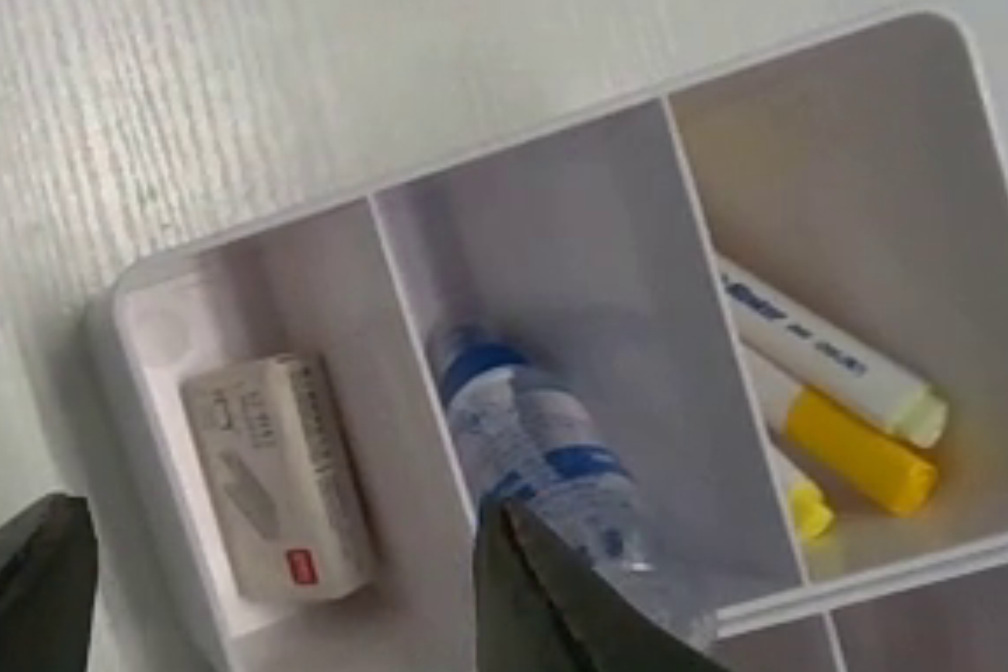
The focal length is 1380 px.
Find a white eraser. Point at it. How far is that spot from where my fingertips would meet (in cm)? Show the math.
Where the fingertips would meet: at (282, 530), depth ≈ 14.9 cm
White eraser: at (264, 425), depth ≈ 30.6 cm
Forward = object depth - fingertip depth = 30.6 - 14.9 = 15.7 cm
Right of the fingertips ≈ -1.1 cm
Down from the fingertips ≈ -0.6 cm
Straight-line distance = √(forward² + right² + down²) = √(15.7² + (-1.1)² + (-0.6)²) = 15.7 cm
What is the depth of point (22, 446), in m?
0.321
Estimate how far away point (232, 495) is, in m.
0.318
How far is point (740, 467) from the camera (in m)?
0.255
